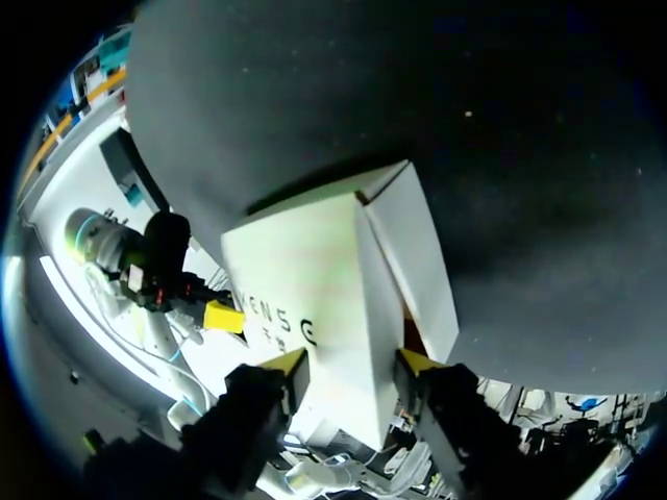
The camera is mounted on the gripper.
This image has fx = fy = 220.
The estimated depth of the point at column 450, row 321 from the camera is 137 mm.
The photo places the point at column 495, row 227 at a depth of 83 mm.
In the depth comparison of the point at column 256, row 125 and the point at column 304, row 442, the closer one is the point at column 256, row 125.
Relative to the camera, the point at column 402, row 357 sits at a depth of 96 mm.
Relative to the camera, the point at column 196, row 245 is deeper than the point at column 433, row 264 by 2098 mm.
